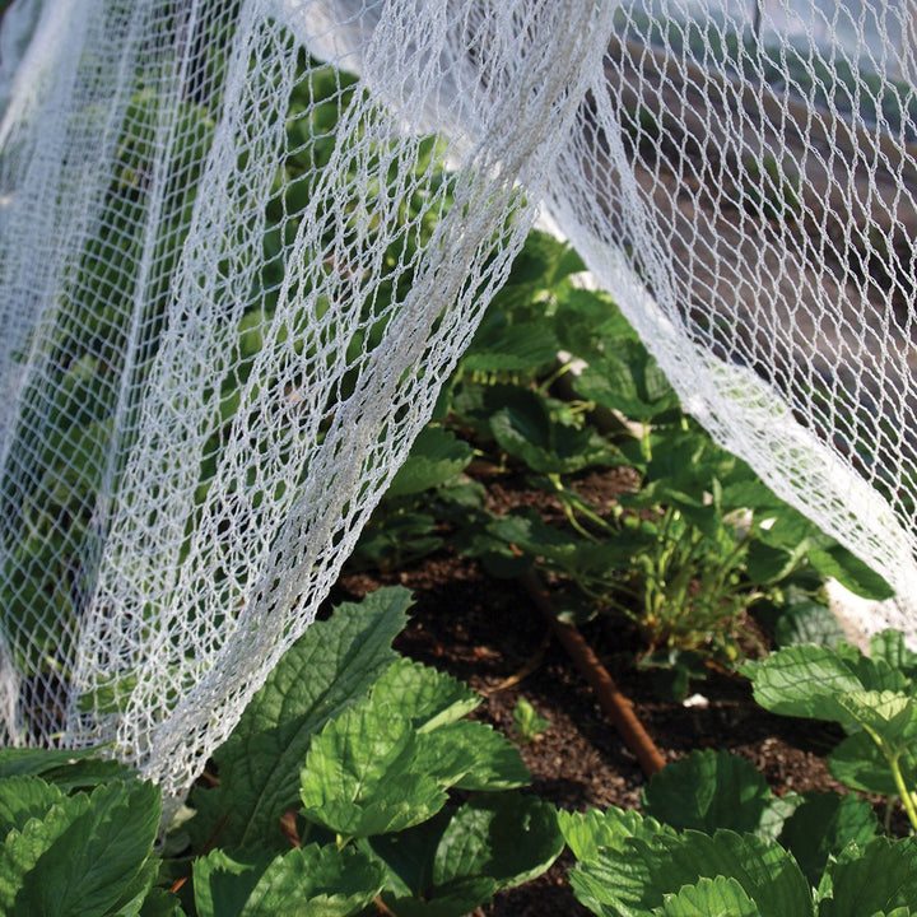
At what distance from the camera does the green leaf at x=296, y=721 appear? -> 74 centimeters
